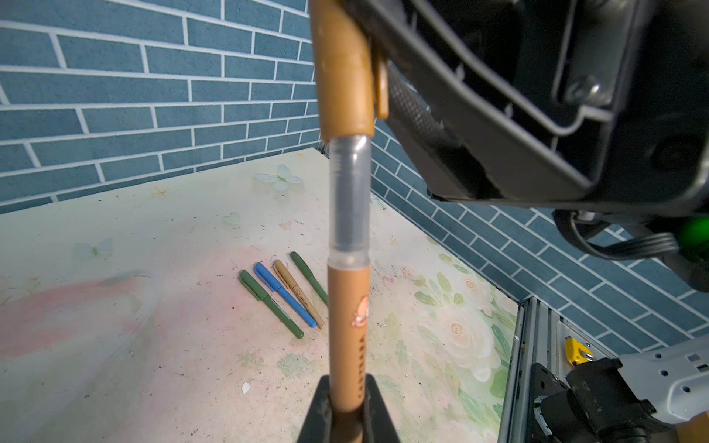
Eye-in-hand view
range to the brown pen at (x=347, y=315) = 6.7 cm
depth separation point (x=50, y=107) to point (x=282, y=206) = 22.0 cm
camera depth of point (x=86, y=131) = 36.2 cm
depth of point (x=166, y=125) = 43.6 cm
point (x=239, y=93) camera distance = 50.1 cm
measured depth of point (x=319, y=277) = 44.7 cm
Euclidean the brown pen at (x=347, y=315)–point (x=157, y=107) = 51.3 cm
